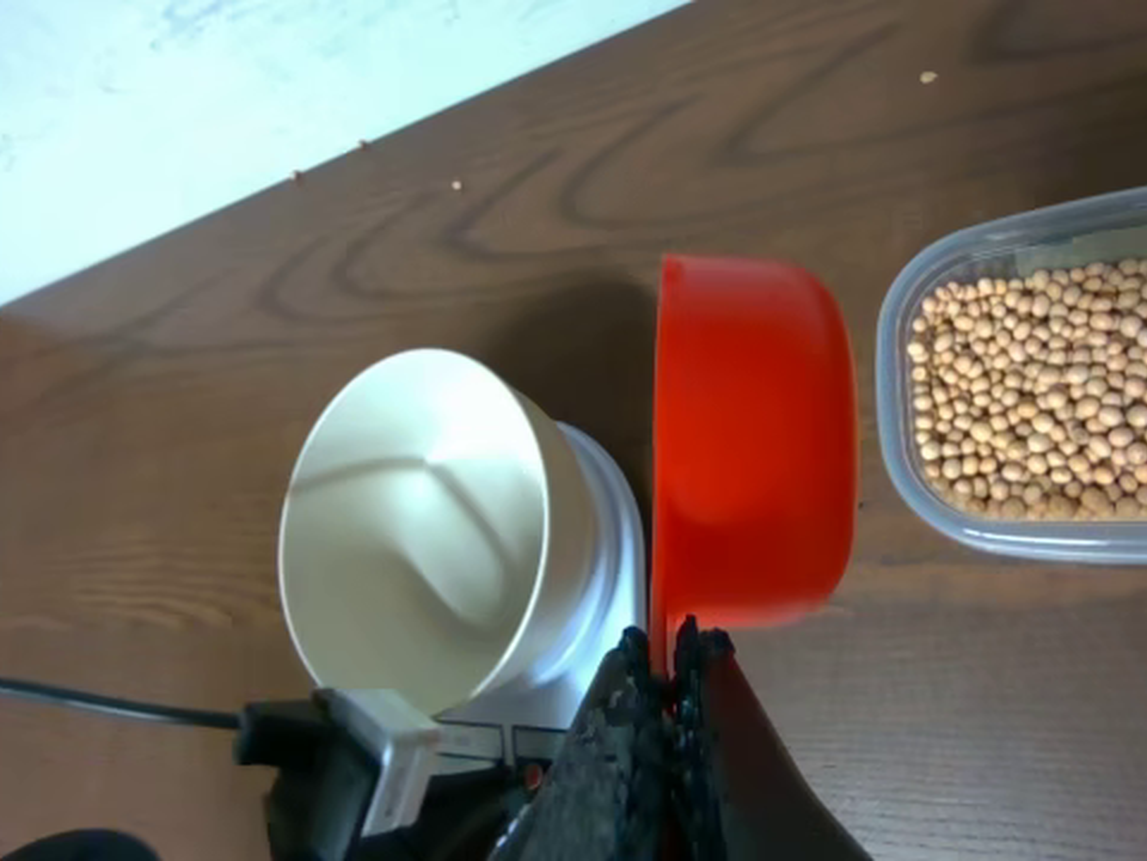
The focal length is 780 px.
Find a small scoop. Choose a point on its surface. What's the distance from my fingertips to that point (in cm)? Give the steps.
Where the fingertips would meet: at (643, 711), depth ≈ 9.5 cm
Small scoop: at (756, 434), depth ≈ 9.4 cm
Forward = object depth - fingertip depth = 9.4 - 9.5 = -0.1 cm
Right of the fingertips ≈ 1.4 cm
Down from the fingertips ≈ -3.4 cm
Straight-line distance = √(forward² + right² + down²) = √((-0.1)² + 1.4² + (-3.4)²) = 3.7 cm
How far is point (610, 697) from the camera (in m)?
0.084
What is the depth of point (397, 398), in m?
0.388
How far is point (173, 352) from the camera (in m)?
0.665
